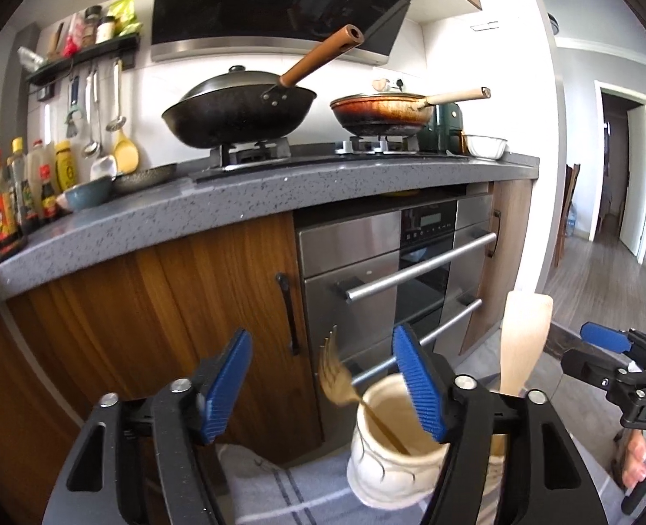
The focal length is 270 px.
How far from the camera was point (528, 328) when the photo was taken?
184 mm

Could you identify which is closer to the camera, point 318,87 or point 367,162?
point 367,162

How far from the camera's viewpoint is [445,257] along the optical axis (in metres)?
0.505

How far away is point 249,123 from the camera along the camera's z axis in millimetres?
442

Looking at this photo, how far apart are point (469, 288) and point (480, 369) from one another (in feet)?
1.563

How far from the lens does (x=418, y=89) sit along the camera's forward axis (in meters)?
1.048

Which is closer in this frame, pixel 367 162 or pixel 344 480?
pixel 344 480

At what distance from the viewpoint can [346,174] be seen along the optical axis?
34.3cm

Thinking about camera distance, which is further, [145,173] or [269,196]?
[145,173]

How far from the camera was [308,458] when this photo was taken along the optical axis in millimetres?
605

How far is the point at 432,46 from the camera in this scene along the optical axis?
3.069 feet

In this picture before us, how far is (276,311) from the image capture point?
394 millimetres

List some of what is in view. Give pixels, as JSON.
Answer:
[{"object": "doorway", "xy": [618, 171]}]

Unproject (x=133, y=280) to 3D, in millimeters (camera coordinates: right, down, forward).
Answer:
(-233, 22, 269)

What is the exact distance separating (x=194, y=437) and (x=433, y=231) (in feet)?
1.815

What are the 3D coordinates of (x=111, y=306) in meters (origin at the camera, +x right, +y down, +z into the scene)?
(-0.271, 0.056, 0.260)

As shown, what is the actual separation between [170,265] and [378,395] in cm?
27.1

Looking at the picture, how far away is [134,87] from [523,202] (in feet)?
4.568
